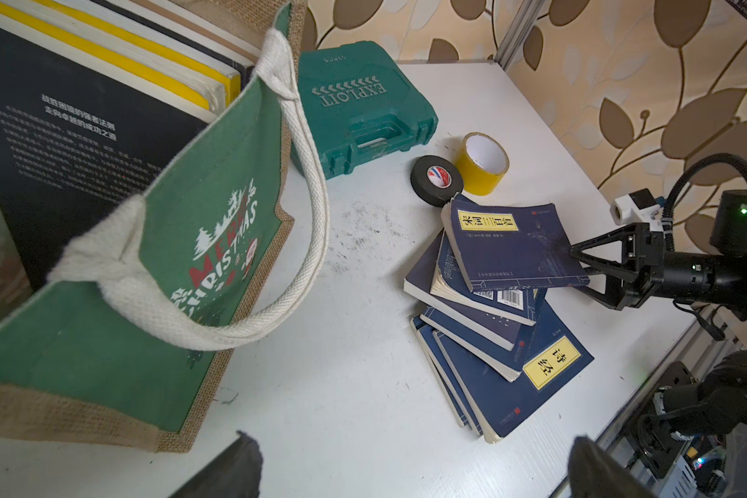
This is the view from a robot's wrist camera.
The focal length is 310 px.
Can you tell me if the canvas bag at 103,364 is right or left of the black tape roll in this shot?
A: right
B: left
B

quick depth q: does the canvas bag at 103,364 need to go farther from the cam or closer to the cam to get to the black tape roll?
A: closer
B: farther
B

